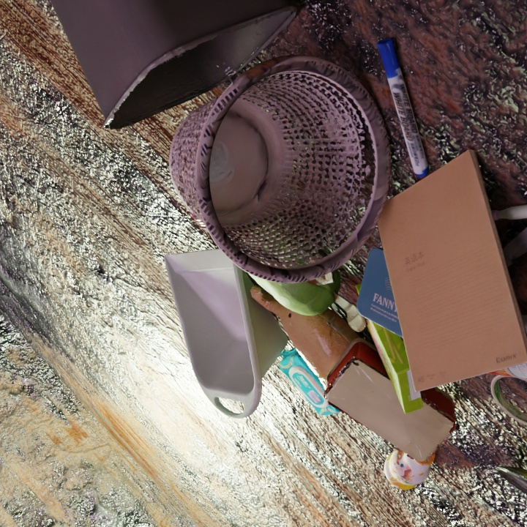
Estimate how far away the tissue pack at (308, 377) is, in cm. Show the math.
Edge pixels: (282, 350), (333, 414)
True size ~ 13.5 cm
Apparent size = sqrt((333 - 282)**2 + (414 - 350)**2) = 82 px
Focal length ~ 670 px
Distance = focal length * true size / apparent size = 670 * 13.5 / 82 = 110.3 cm
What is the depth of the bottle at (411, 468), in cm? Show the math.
Edge pixels: (383, 467), (430, 467)
True size ~ 7.3 cm
Apparent size = 430 - 383 = 47 px
Distance = focal length * true size / apparent size = 670 * 7.3 / 47 = 104.1 cm
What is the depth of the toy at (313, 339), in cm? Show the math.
Edge pixels: (250, 290), (329, 390)
True size ~ 18.9 cm
Apparent size = sqrt((329 - 250)**2 + (390 - 290)**2) = 127 px
Distance = focal length * true size / apparent size = 670 * 18.9 / 127 = 99.7 cm
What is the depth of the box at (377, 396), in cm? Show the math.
Edge pixels: (336, 365), (447, 438)
True size ~ 17.8 cm
Apparent size = sqrt((447 - 336)**2 + (438 - 365)**2) = 133 px
Distance = focal length * true size / apparent size = 670 * 17.8 / 133 = 89.7 cm
